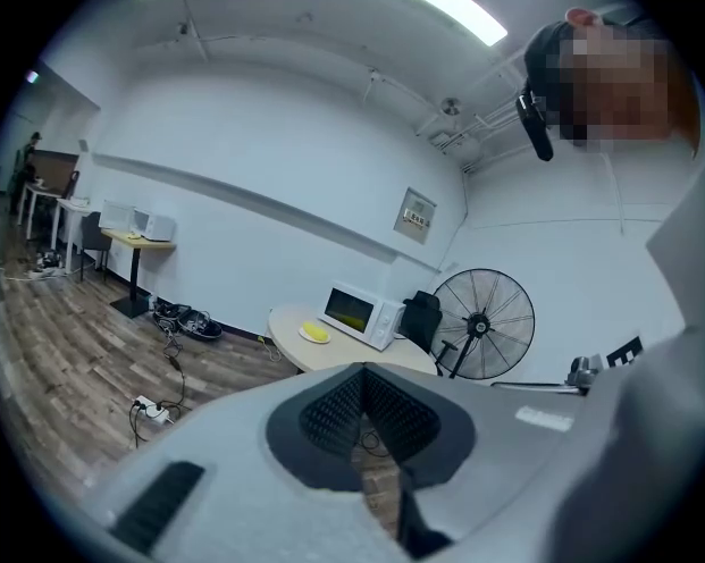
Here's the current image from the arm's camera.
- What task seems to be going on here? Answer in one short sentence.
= A gripper seems to be approaching a table, perhaps to handle the yellow item or use the microwave.
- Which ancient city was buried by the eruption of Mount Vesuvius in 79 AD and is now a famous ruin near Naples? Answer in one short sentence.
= The city was Pompeii.
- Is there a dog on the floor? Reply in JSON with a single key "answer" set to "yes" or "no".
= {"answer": "no"}
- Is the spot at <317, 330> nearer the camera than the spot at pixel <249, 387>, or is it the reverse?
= spot at <317, 330>
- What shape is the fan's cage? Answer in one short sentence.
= The fan's cage is round.
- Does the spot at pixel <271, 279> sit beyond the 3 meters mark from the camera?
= no
